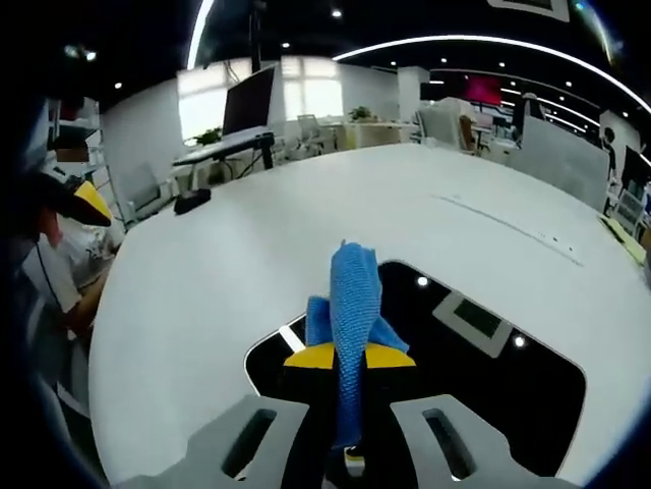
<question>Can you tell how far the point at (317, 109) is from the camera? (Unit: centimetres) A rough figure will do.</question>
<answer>429 cm from the camera.</answer>
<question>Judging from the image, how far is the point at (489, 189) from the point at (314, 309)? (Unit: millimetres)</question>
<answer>Approximately 452 mm.</answer>
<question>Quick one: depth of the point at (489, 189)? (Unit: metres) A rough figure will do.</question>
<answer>0.37 m or so.</answer>
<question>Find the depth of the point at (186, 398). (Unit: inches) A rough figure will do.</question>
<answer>The camera is 4 in from the point at (186, 398).</answer>
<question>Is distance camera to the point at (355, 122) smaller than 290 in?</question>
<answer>Yes</answer>
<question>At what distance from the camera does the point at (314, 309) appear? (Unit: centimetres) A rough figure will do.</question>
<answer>Roughly 14 cm.</answer>
